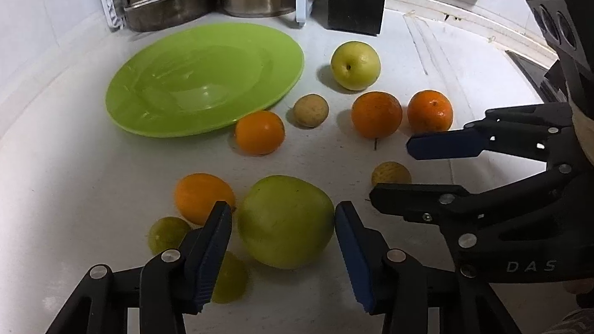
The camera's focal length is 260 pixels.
1. open gripper how much for the large green apple at pixel 284,217?
Options: 21 mm | 46 mm | 100 mm
46 mm
2. Need the closer of the large green apple at pixel 284,217 and the green plate to the camera.
Options: the large green apple | the green plate
the large green apple
